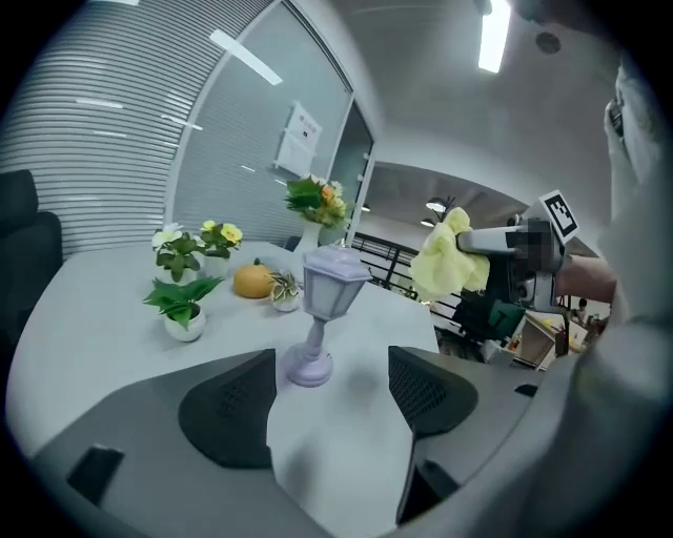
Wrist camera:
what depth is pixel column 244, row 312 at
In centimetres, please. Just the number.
29.2
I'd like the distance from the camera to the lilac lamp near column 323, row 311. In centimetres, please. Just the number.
16.5
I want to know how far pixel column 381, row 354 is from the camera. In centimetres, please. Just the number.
28.5
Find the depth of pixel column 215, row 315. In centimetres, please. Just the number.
25.2
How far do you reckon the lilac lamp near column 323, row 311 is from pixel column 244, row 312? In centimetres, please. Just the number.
22.1
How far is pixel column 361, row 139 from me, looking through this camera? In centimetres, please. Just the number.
189.1
